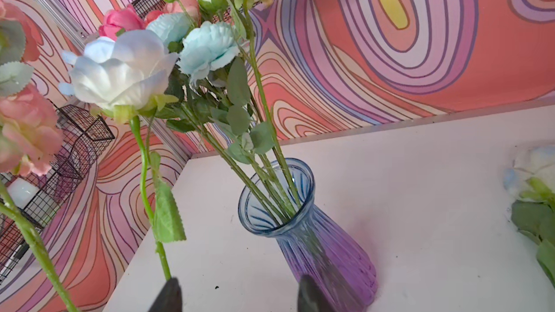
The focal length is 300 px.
Forward gap along the gripper's pointing direction between gripper tips and the purple vase near [323, 253]? Use a full sentence.
Answer:
The approach depth from the fingertips to the purple vase near [323, 253] is about 193 mm.
How far should you strafe to line up with the pink rose near [120, 19]? Use a full sentence.
Answer:
The left/right displacement of the pink rose near [120, 19] relative to the tool tip is 126 mm left.
200 mm forward along the gripper axis — would that still leave it short of the pink rose near [120, 19]? (Y/N)
Answer:
Y
The pink rose near [120, 19] relative to the end effector axis, up/down, as seen from the wrist camera? Use a full sentence.
Answer:
The TCP, moving up or down in the tool frame to center on the pink rose near [120, 19], needs to go 34 mm up.
Is the purple vase near [323, 253] to your left, gripper-wise? (Y/N)
Answer:
N
